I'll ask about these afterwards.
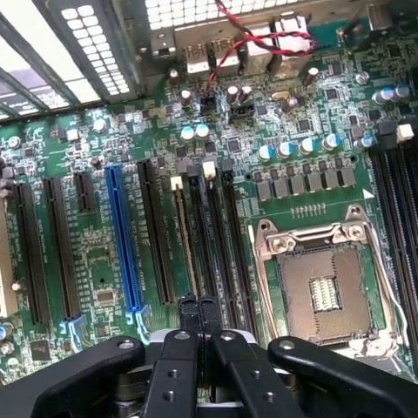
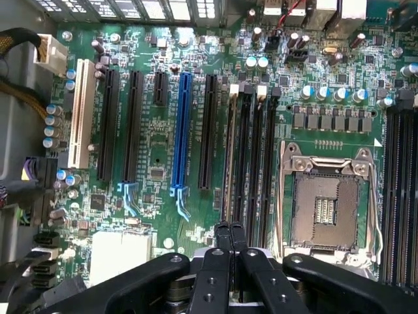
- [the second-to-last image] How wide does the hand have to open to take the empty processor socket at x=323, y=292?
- 4.7 cm
